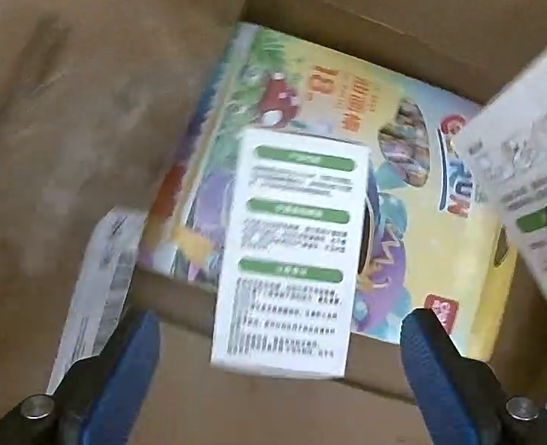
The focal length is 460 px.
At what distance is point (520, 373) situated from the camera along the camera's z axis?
0.214m

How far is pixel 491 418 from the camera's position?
0.068 metres

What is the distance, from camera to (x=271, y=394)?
8.49 inches

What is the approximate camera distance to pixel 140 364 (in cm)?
9.9

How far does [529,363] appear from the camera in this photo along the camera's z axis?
0.699ft

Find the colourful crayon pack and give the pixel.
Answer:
(372,178)
